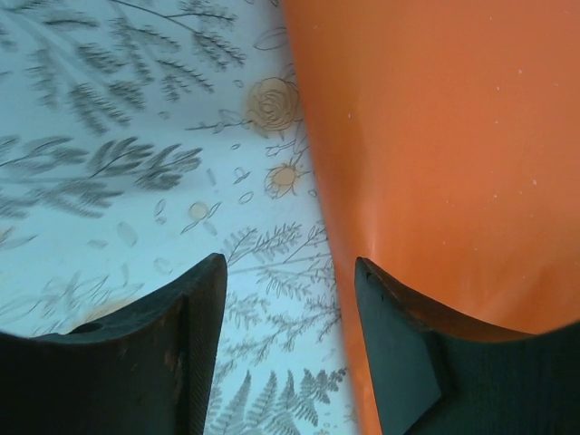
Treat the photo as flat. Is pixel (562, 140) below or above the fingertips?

Pixel (562, 140) appears above the fingertips in the photo.

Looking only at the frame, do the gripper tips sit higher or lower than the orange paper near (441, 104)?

The gripper tips are lower in the frame.

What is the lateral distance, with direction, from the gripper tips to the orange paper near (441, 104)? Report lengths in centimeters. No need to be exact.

Something like 9 cm right.

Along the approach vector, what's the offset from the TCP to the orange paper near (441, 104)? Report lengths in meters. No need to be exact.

I'd say 0.10 m.

